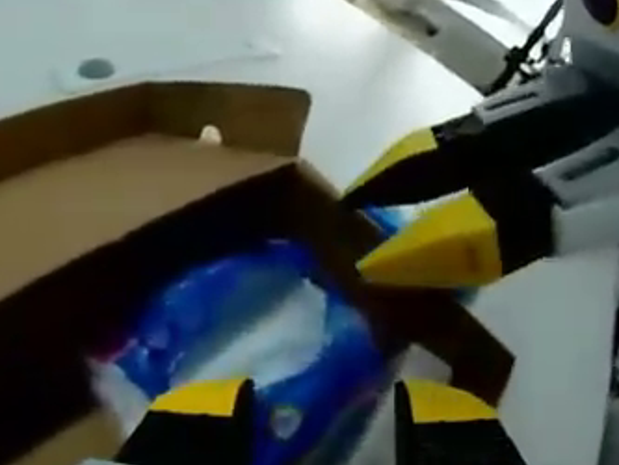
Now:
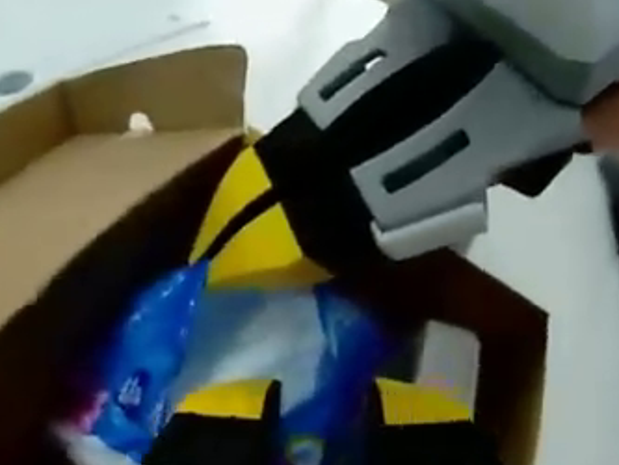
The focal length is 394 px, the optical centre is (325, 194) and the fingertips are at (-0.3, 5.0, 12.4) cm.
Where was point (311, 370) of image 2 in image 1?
[309, 359]
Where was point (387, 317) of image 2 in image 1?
[379, 333]
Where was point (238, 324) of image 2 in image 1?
[260, 310]
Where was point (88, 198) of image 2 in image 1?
[151, 186]
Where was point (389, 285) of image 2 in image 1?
[390, 308]
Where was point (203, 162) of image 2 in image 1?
[258, 179]
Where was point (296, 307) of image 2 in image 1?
[310, 307]
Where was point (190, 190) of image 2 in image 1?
[244, 197]
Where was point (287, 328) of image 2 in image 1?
[298, 321]
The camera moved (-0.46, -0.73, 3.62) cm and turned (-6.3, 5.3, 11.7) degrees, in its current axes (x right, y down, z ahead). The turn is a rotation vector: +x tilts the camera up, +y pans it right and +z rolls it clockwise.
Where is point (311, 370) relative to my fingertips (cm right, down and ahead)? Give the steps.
In image 1: (309, 359)
Lens distortion: noticeable, but triangulation still works here
With the camera's turn undone = (309, 359) rotated by (6.3, -5.3, -11.7) degrees = (302, 314)
Disparity in y = 314 - 370 = -56 px
Pixels from centre = 314 - 194 = 120 px
Depth = (focal length · move down - pixels from centre · move ahead) / disparity = (394 · (-0.73) - 120 · 3.62) / (-56) = (-287.62 - 434.4) / (-56) = -722.02 / (-56) = 12.9 cm
Right of the camera ≈ -0.5 cm
Down from the camera ≈ 6.2 cm
From the fingertips = (right, down, depth) - fingertips = (-0.5, 6.2, 12.9) - (-0.3, 5.0, 12.4) = (-0.2, 1.2, 0.5) cm
Would the fingertips close on that exact spot? maybe
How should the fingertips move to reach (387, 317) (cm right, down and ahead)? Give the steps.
In image 1: (379, 333)
Lens distortion: too large to triangulate
Estimated depth ≈ 16.6 cm
Right of the camera ≈ 2.7 cm
Down from the camera ≈ 5.4 cm
From the fingertips = (right, down, depth) - fingertips = (2.7, 5.4, 16.6) - (-0.3, 5.0, 12.4) = (3.0, 0.4, 4.2) cm
Would the fingertips close on that exact spot? no
